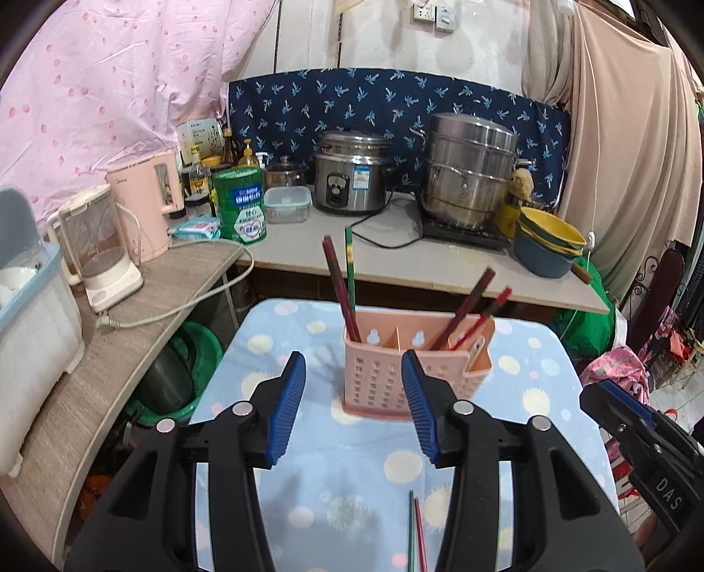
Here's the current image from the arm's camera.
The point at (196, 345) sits sixty-six centimetres from the camera.
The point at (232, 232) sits sixty-three centimetres from the camera.
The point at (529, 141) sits eighty centimetres from the camera.
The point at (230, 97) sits eighty-eight centimetres from the camera.
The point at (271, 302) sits fifty-six centimetres from the camera.
